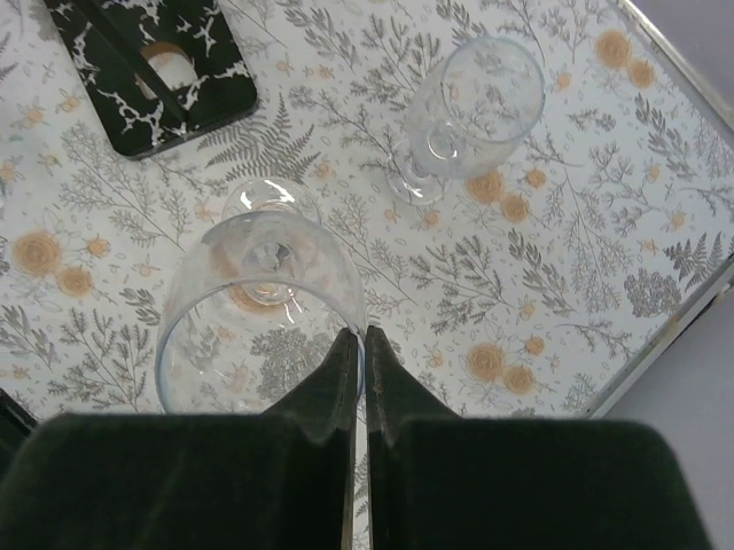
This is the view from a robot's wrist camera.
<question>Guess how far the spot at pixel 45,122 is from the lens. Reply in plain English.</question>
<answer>The depth of the spot at pixel 45,122 is 41.2 cm.</answer>
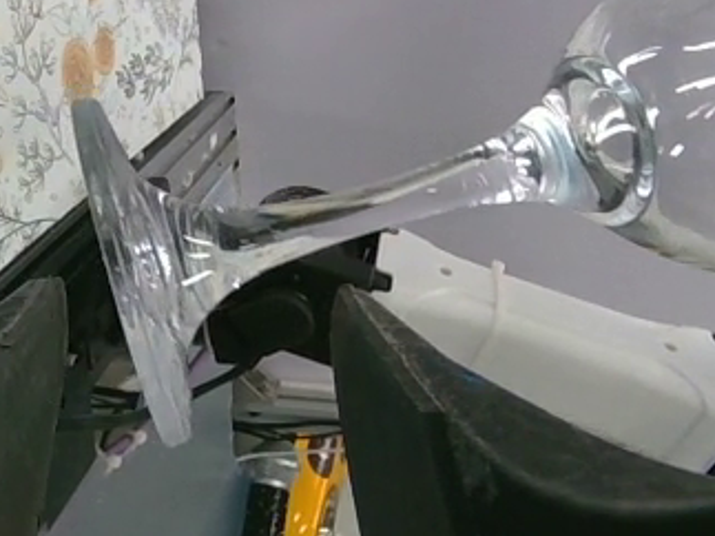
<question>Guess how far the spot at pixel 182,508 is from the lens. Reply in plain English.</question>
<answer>The depth of the spot at pixel 182,508 is 65.0 cm.</answer>
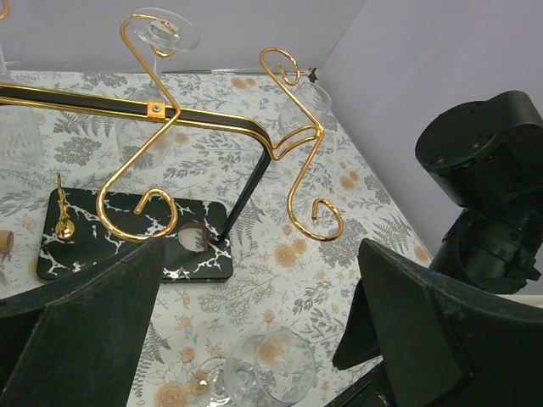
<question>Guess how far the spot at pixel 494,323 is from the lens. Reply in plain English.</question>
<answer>The depth of the spot at pixel 494,323 is 6.3 cm.</answer>
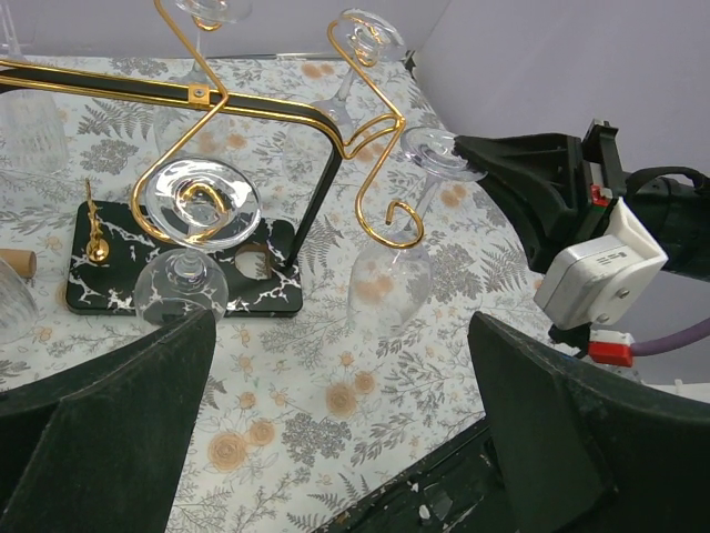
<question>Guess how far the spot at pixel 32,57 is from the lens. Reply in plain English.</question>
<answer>The depth of the spot at pixel 32,57 is 59.5 cm.</answer>
